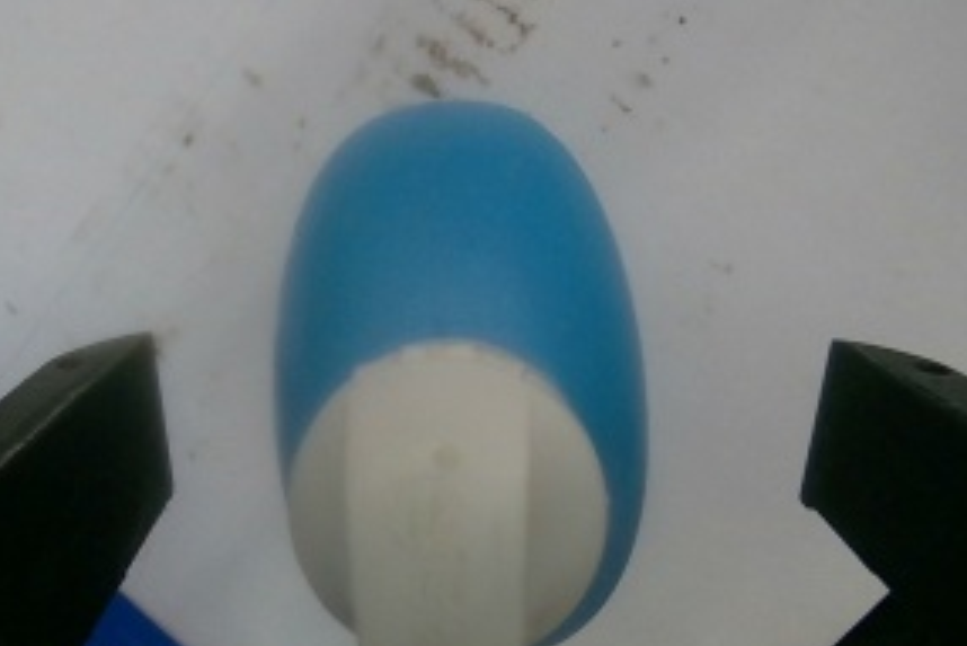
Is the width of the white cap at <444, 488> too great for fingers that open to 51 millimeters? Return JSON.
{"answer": false}

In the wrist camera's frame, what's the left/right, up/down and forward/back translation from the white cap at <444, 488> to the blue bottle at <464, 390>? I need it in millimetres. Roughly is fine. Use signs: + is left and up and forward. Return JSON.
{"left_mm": -2, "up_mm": 8, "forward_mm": 6}

